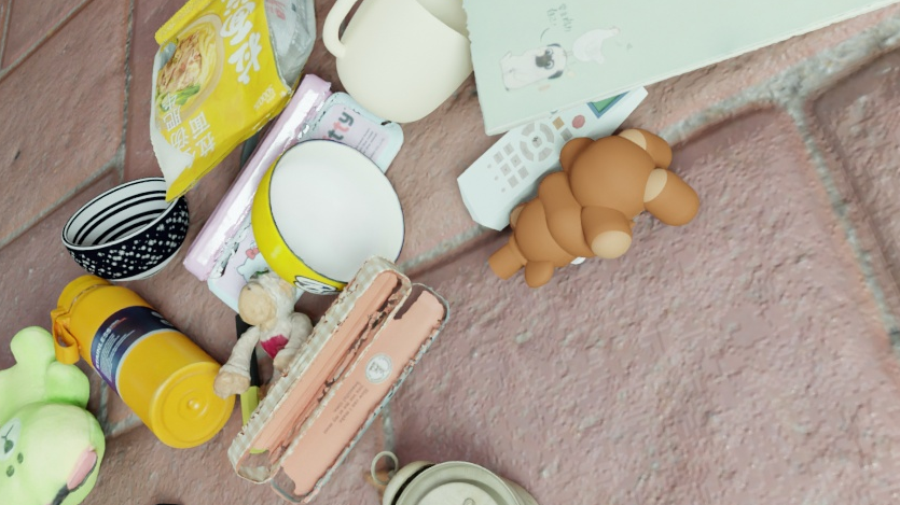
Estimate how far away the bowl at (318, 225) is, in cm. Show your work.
Edge pixels: (321, 139), (321, 293)
True size ≈ 11.6 cm
Size in the image = 293 − 139 = 154 px
Focal length ≈ 990 px
Depth = focal length × true size / size in the image = 990 × 11.6 / 154 = 74.6 cm
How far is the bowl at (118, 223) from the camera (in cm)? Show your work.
Edge pixels: (62, 228), (189, 228)
True size ≈ 12.1 cm
Size in the image = 189 − 62 = 127 px
Depth = focal length × true size / size in the image = 990 × 12.1 / 127 = 94.3 cm
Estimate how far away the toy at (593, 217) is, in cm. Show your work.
Edge pixels: (493, 272), (680, 177)
True size ≈ 13.2 cm
Size in the image = √((680 − 493)² + (272 − 177)²) = 210 px
Depth = focal length × true size / size in the image = 990 × 13.2 / 210 = 62.2 cm
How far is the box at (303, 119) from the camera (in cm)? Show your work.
Edge pixels: (356, 101), (229, 308)
True size ≈ 20.3 cm
Size in the image = √((356 − 229)² + (308 − 101)²) = 243 px
Depth = focal length × true size / size in the image = 990 × 20.3 / 243 = 82.7 cm
